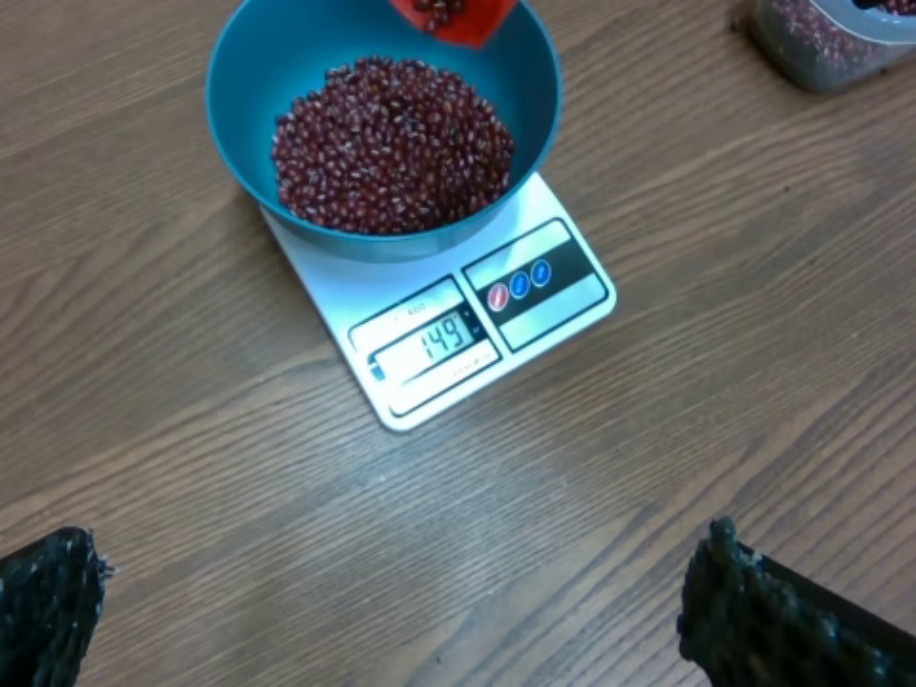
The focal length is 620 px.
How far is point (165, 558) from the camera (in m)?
0.323
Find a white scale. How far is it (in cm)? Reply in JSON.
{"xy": [445, 317], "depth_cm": 34.4}
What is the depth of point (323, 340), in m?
0.359
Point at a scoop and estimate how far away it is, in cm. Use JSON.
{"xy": [474, 37], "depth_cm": 23.7}
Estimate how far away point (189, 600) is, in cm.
31.7
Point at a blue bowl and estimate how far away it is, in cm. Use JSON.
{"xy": [289, 39], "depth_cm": 33.5}
